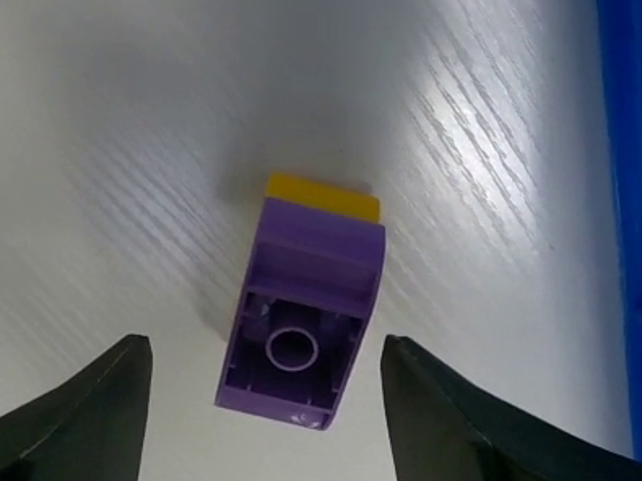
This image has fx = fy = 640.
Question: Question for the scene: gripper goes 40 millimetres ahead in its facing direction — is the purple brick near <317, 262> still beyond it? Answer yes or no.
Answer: no

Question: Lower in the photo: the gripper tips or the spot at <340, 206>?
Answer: the gripper tips

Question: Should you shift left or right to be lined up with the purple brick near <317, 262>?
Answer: right

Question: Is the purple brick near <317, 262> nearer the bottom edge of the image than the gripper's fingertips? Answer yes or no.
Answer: no

